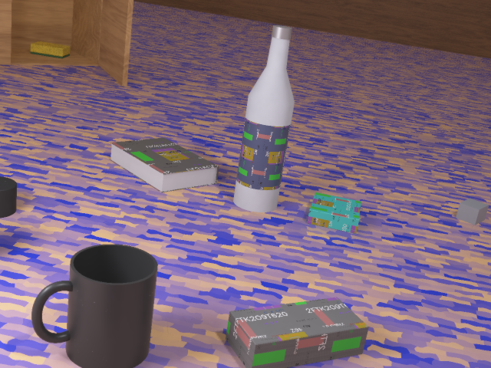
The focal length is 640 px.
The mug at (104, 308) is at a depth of 60.4 cm.
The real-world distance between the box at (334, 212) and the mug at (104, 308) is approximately 53.0 cm.
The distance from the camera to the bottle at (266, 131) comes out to 102.5 cm.
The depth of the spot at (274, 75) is 101.3 cm.
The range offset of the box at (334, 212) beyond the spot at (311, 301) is 30.8 cm.
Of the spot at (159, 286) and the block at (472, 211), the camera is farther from the block at (472, 211).
